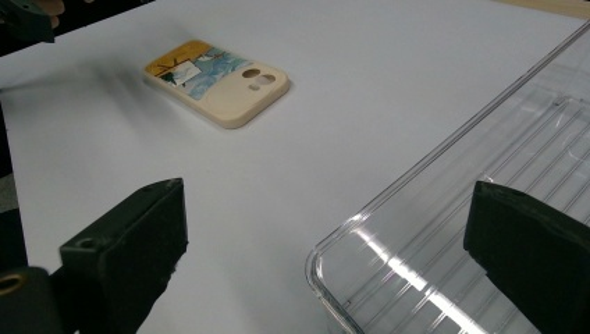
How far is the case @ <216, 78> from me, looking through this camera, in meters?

The case @ <216, 78> sits about 0.31 m away.

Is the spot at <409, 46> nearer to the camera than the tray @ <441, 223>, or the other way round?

The tray @ <441, 223> is in front.

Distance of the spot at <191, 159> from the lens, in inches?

It's about 10 in away.

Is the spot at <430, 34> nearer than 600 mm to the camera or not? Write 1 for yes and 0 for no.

1

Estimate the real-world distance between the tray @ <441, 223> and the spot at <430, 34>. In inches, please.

About 9 in apart.

